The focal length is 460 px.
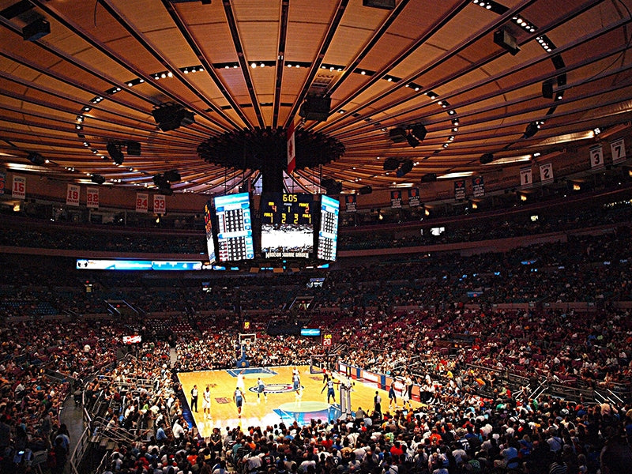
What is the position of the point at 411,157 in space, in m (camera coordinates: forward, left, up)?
(22.30, -4.60, 3.83)

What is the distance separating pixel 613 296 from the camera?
28703 millimetres

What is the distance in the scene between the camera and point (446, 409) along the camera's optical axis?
58.7 feet

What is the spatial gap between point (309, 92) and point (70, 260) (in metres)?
42.3

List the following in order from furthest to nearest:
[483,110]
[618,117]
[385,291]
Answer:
1. [385,291]
2. [618,117]
3. [483,110]

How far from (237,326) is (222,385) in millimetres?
17243

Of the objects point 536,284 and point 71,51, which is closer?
point 71,51

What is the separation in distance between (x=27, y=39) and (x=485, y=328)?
31.3 meters

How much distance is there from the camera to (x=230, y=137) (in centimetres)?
1791

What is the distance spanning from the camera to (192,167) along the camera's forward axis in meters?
23.1

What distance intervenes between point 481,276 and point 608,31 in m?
32.4

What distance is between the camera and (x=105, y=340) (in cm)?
3562

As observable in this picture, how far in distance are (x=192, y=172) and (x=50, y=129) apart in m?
8.77

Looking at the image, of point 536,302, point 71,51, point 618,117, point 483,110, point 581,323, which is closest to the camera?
point 71,51

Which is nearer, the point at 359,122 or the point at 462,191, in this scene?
the point at 359,122

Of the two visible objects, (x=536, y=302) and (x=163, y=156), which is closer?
(x=163, y=156)

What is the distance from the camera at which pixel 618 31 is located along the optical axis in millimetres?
11602

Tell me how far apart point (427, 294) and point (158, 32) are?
121 feet

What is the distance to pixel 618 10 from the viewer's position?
10.5m

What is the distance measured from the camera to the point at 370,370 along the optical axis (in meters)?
30.6

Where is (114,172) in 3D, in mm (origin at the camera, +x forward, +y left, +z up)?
(25047, 10908, 3493)

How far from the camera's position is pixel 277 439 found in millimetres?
12602

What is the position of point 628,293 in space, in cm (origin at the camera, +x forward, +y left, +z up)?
(2811, -1902, -344)
